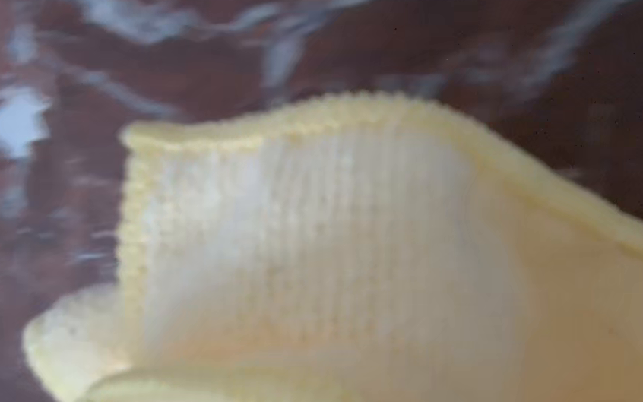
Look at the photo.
Question: Between pixel (542, 100) and pixel (64, 118), which is further from where the shot was taken?
Answer: pixel (64, 118)

Question: How far does the camera sit from pixel (561, 105)? (Unit: inches)
Answer: 3.4

Question: Report the depth value at pixel (138, 79). (Unit: inches)
Answer: 4.8

Question: Farther one, pixel (77, 23) or pixel (14, 267)?
Answer: pixel (14, 267)

Question: How long would a straight line from pixel (138, 79) to pixel (64, 118) be? (Unit: inches)
Answer: 1.0

Question: If you stretched a string from pixel (14, 267) straight to pixel (77, 23), how long would it be? (Unit: inches)
Answer: 2.7

